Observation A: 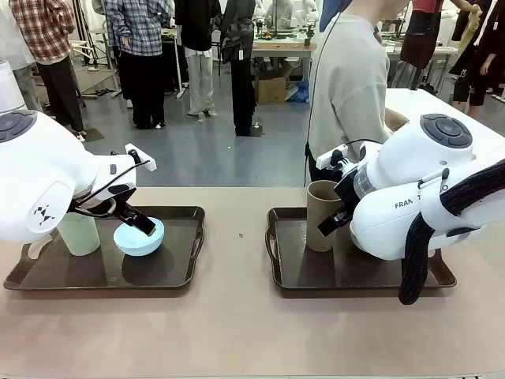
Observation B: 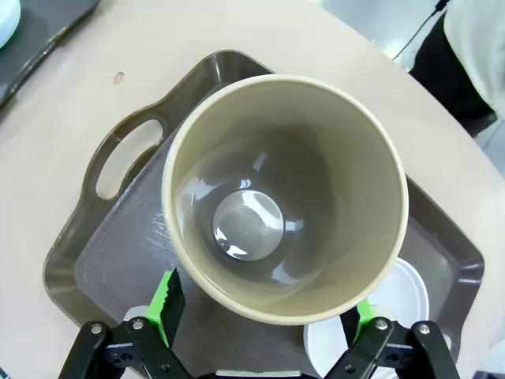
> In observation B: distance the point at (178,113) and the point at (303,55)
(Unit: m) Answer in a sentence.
My estimate is 0.152 m.
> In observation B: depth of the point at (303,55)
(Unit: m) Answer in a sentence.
The depth is 0.289 m.
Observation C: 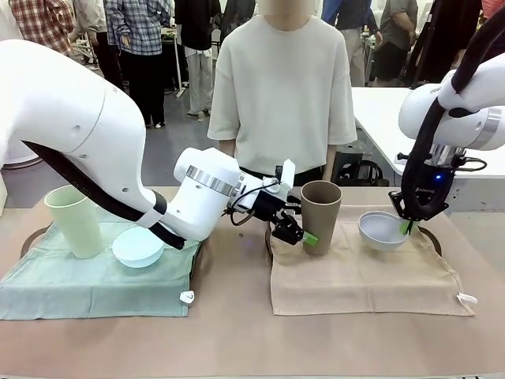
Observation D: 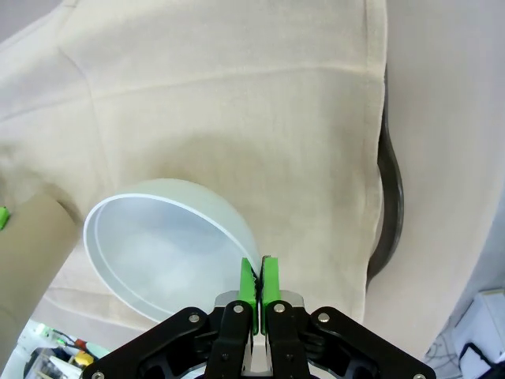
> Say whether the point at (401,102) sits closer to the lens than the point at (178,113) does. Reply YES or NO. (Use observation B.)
NO
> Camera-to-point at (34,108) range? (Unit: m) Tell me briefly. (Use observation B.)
Looks like 0.244 m.
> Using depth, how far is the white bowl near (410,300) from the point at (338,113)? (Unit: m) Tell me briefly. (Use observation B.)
About 0.197 m apart.
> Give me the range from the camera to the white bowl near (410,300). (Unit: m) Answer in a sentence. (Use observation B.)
That's 0.218 m.
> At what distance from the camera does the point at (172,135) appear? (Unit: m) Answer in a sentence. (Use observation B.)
I'd say 0.255 m.
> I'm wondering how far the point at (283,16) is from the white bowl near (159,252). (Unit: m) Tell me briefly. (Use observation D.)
About 0.165 m apart.
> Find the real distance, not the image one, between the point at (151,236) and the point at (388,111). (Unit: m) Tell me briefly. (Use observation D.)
Around 0.173 m.
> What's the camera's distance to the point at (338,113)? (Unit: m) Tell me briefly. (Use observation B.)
Approximately 0.109 m.
